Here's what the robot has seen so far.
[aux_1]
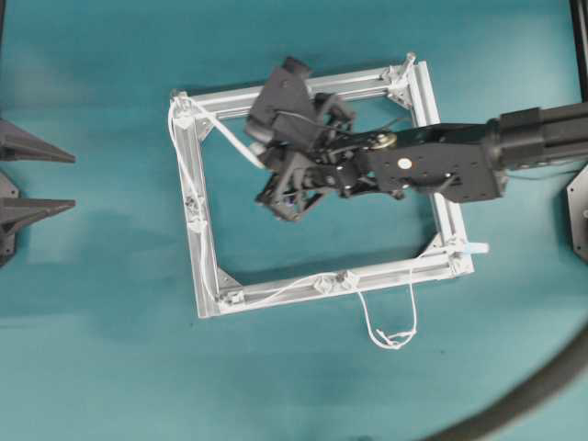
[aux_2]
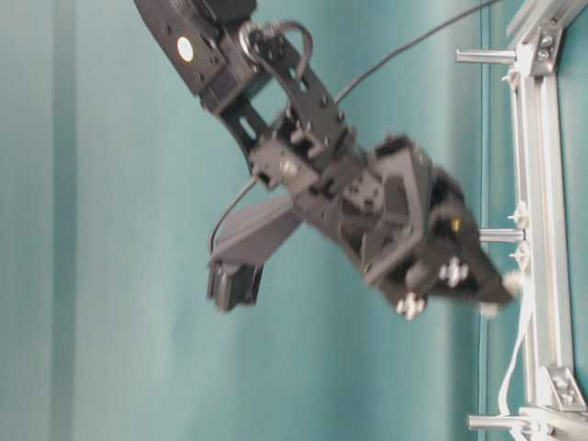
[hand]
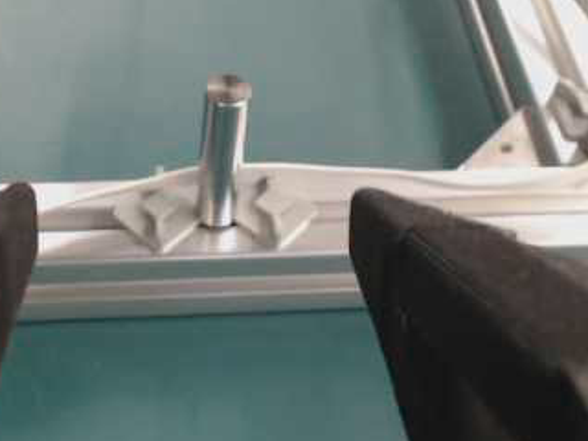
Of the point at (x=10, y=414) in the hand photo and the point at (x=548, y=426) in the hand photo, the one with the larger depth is the point at (x=10, y=414) in the hand photo.
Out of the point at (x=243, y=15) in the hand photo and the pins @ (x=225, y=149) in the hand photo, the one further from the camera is the point at (x=243, y=15) in the hand photo.
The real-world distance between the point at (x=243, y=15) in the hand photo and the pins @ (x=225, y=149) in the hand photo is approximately 0.146 m.
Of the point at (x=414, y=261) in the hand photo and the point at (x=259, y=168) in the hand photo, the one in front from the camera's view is the point at (x=414, y=261) in the hand photo.
